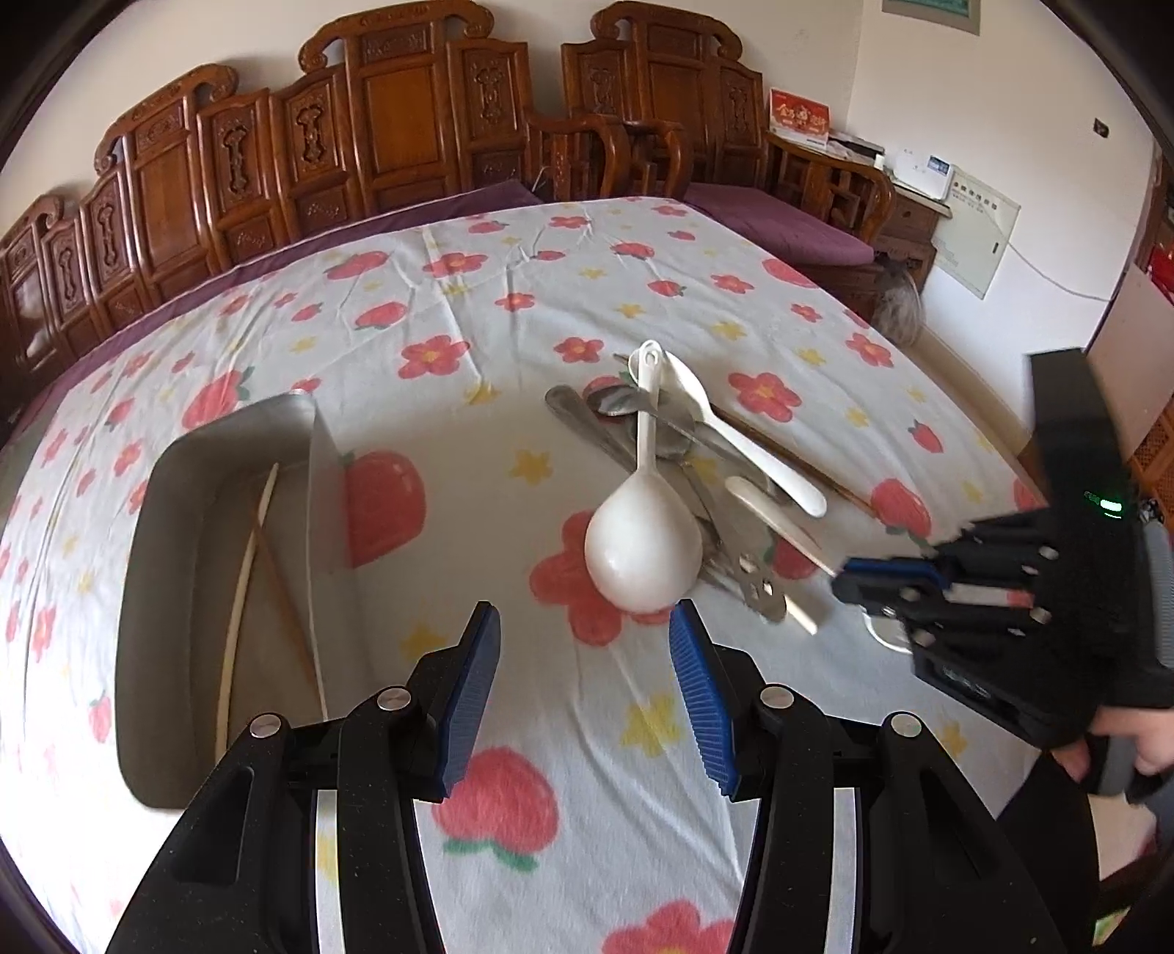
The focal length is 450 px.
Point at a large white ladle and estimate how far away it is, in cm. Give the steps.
Pixel: (642, 548)
Opposite edges: (586, 539), (681, 499)
Size in pixels = sqrt((681 - 586)**2 + (539 - 499)**2) = 103 px
True size ~ 4.7 cm
Distance = focal length * true size / size in pixels = 450 * 4.7 / 103 = 20.5 cm
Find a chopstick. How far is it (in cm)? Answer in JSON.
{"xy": [266, 494], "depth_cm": 22.2}
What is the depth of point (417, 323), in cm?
34.0
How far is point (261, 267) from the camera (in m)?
0.744
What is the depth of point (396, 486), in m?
0.235
